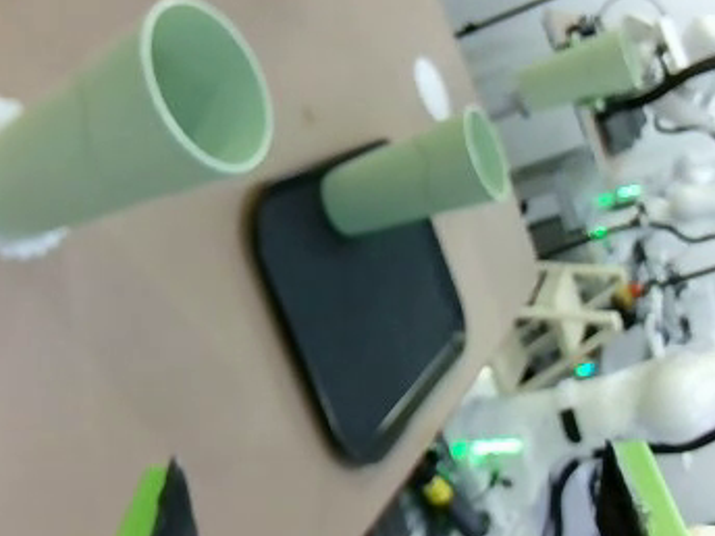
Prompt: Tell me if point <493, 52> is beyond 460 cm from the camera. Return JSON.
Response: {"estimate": false}

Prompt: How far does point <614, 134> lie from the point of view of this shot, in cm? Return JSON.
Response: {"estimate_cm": 240}

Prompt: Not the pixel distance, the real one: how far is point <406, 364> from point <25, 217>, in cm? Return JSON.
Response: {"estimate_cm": 47}

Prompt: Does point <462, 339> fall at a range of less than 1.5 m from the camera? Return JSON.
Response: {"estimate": true}

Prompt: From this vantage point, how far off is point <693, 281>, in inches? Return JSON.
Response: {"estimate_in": 110}

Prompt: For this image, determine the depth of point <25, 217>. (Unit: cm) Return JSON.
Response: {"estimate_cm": 38}

